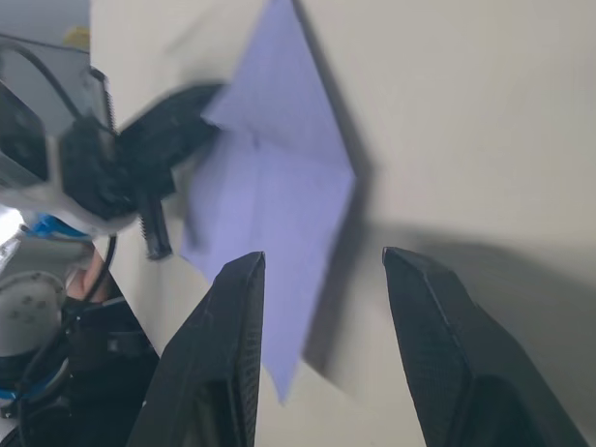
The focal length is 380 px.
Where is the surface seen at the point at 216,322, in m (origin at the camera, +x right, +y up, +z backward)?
(-0.015, -0.018, -0.068)

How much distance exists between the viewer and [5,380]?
27.8cm

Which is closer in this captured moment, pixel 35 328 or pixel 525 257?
pixel 525 257

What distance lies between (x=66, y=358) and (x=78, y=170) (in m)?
0.202

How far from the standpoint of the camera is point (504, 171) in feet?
0.282

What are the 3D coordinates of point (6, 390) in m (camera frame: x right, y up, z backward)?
(-0.221, -0.126, -0.281)

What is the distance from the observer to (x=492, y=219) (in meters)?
0.089

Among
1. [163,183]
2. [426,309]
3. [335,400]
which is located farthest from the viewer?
[163,183]

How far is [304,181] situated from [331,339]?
0.056m

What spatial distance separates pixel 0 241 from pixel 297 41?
0.727 feet

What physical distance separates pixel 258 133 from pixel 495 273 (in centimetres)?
11.2

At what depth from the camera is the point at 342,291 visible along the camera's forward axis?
124mm

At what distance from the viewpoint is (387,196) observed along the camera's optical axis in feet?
0.365

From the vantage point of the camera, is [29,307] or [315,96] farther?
[29,307]

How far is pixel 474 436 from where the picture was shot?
6.1cm

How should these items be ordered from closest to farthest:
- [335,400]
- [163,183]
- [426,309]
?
[426,309] → [335,400] → [163,183]

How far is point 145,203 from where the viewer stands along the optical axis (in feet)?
0.693

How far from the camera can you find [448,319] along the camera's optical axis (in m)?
0.065

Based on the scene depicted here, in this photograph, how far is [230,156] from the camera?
196mm

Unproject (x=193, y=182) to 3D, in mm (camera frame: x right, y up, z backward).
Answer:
(-66, 26, -237)

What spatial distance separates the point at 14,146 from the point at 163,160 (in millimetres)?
65

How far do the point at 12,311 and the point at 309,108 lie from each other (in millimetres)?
259
